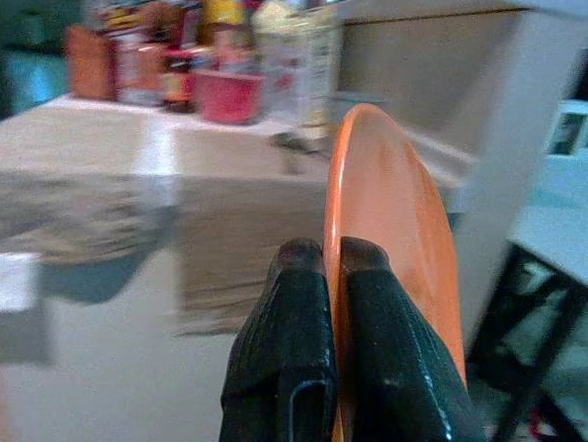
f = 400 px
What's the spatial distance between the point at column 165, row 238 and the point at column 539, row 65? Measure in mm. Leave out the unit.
434
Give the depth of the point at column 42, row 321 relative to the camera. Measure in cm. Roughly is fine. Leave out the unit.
43
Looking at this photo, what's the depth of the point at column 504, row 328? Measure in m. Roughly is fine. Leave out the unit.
0.80
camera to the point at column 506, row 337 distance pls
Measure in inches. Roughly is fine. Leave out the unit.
32
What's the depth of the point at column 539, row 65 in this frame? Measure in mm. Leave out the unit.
422
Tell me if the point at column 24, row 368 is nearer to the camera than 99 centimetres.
Yep
